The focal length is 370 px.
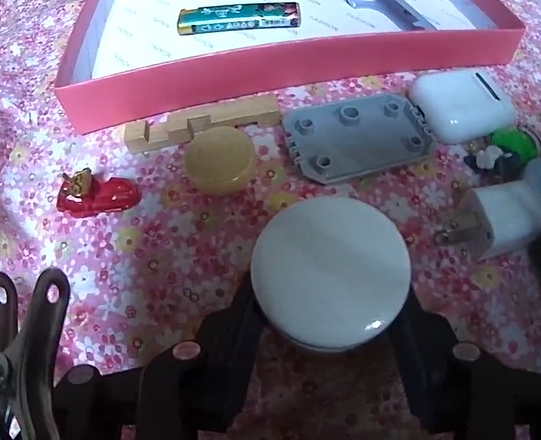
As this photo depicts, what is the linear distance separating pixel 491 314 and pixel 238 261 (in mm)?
102

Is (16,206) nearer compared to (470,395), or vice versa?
(470,395)

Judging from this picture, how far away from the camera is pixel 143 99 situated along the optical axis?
0.546ft

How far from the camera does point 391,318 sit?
0.084 meters

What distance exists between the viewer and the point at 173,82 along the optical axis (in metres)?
0.162

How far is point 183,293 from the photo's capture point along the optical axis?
0.135m

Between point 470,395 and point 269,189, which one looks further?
point 269,189

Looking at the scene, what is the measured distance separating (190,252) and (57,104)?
0.139m

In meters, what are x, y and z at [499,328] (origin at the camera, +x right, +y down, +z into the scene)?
(0.087, 0.045, 0.117)

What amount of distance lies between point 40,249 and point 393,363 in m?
0.158

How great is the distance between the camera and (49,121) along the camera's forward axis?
18.5cm

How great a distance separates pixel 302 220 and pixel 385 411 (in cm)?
7.4

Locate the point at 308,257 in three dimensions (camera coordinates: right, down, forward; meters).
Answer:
(0.009, 0.009, 0.091)

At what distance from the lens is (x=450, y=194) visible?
14.9 cm

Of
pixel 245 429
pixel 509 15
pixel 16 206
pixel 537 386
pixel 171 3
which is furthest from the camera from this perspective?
pixel 171 3

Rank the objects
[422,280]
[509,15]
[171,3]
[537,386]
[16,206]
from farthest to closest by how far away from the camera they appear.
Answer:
[171,3] → [509,15] → [16,206] → [422,280] → [537,386]

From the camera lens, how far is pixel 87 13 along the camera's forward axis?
0.195 meters

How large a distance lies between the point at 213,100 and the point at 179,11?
0.354 ft

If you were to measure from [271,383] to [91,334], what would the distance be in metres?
0.073

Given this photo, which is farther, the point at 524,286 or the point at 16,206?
the point at 16,206

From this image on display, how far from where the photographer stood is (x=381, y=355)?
11.8 cm

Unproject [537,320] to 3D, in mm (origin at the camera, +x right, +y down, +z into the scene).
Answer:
(107, 45, 116)

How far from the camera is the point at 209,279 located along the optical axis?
0.449 feet
